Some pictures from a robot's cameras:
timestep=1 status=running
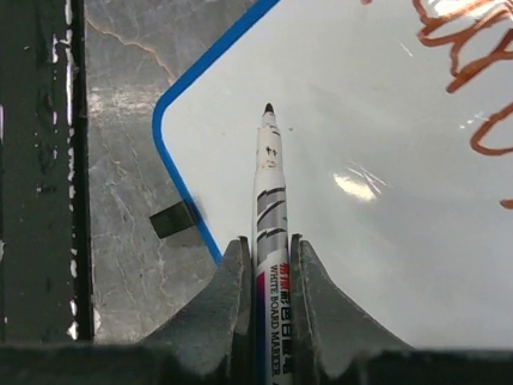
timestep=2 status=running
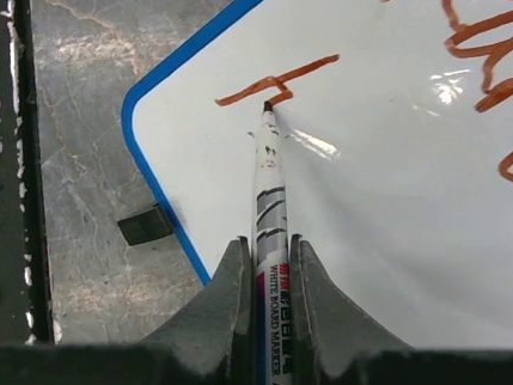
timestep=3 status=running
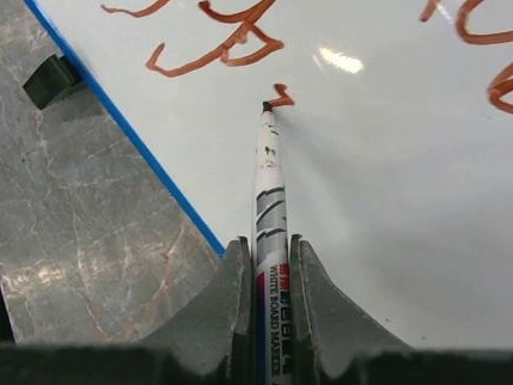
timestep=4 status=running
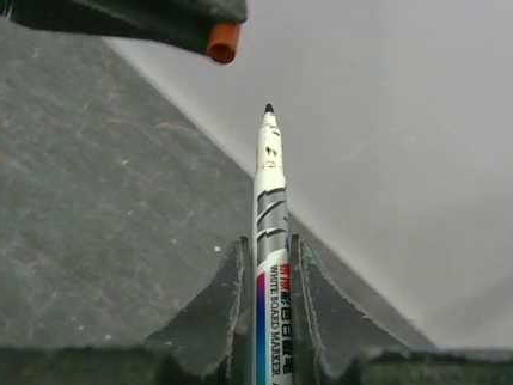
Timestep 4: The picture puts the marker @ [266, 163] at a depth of 15.6 centimetres.
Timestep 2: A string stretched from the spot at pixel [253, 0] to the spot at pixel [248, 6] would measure 0.3 centimetres.
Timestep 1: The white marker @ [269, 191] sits 14.8 centimetres from the camera.
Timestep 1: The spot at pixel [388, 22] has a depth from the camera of 17.2 centimetres.
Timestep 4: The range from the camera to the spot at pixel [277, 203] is 14.5 centimetres.
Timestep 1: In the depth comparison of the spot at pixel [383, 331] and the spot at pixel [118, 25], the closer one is the spot at pixel [383, 331].
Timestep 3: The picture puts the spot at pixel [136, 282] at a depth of 25.9 centimetres.
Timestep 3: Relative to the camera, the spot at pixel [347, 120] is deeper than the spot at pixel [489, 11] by 3.7 centimetres.
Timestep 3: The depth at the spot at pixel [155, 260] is 25.7 centimetres.
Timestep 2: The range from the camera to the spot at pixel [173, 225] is 23.3 centimetres.
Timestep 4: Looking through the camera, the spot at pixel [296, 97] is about 70.0 centimetres away.
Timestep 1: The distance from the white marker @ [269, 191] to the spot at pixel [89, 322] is 17.8 centimetres.
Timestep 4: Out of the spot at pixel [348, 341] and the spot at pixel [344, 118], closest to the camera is the spot at pixel [348, 341].
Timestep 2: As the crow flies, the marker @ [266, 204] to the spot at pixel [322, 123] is 4.3 centimetres.
